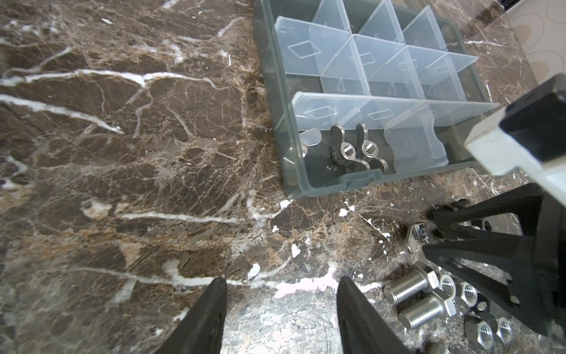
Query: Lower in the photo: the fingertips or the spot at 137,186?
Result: The fingertips are lower in the photo.
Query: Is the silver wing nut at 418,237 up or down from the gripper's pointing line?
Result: Shift down.
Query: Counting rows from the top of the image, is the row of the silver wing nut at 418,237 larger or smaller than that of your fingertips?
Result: The row number is smaller for the silver wing nut at 418,237.
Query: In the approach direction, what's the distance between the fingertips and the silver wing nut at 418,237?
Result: Estimated 0.098 m.
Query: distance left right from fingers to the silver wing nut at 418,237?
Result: From here, 0.147 m right.
